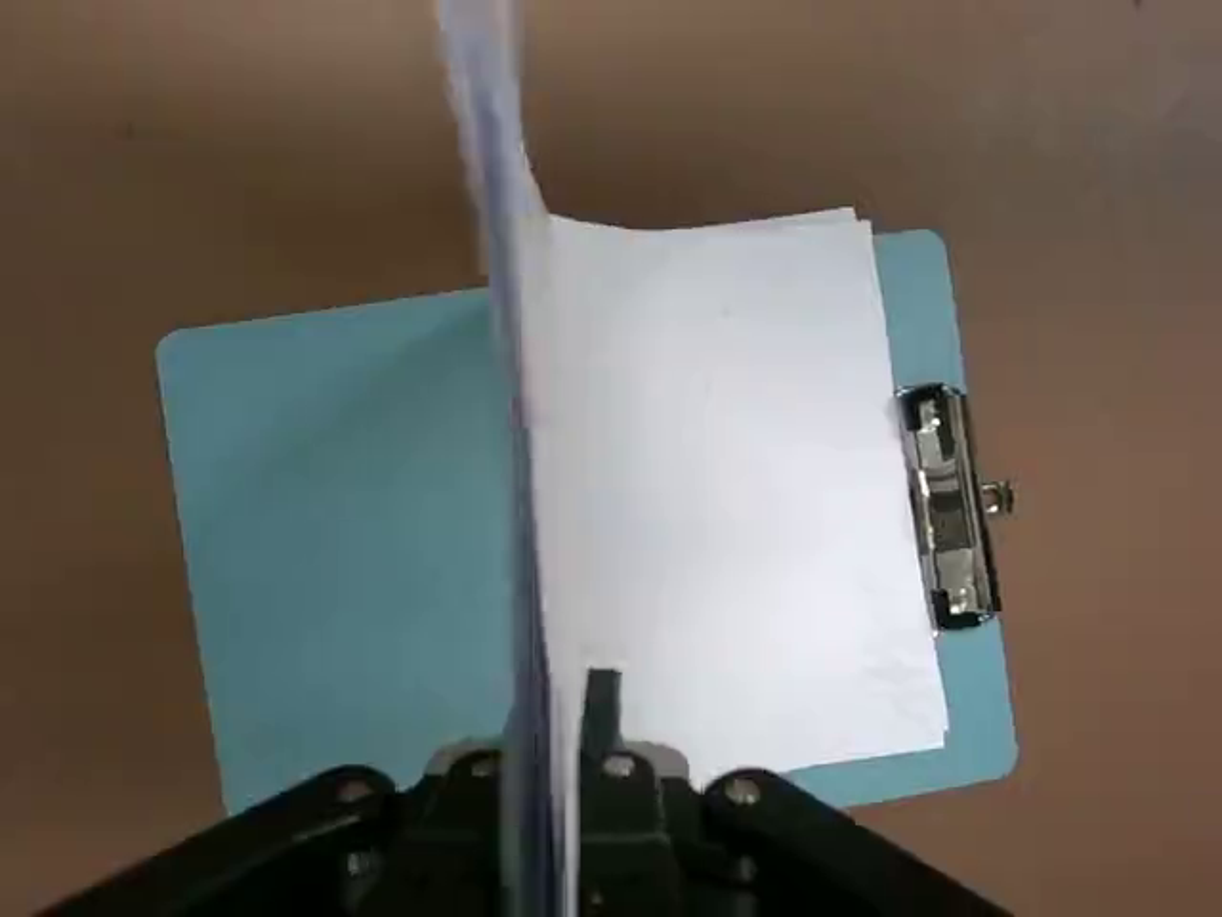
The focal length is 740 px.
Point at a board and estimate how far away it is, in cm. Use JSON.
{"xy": [327, 514], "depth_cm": 27.8}
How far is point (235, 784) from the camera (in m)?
0.28
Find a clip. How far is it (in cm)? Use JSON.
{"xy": [946, 507], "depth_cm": 29.0}
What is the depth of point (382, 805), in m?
0.10
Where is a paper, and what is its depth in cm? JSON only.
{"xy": [726, 476], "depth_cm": 28.5}
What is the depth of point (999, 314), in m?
0.30
